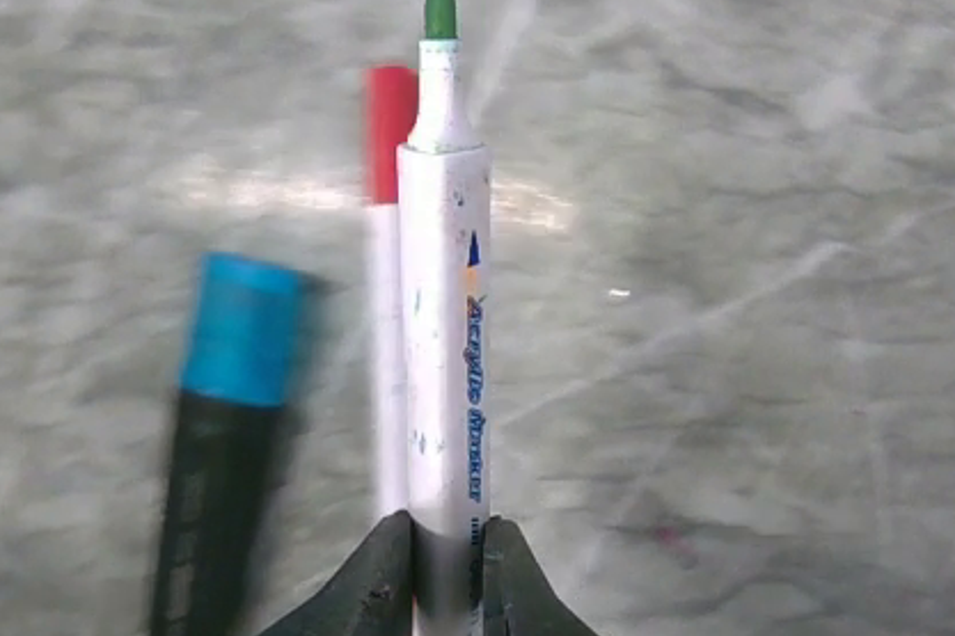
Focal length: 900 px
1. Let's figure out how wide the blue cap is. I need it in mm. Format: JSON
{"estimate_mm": 24}
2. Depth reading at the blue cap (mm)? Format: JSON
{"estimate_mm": 206}
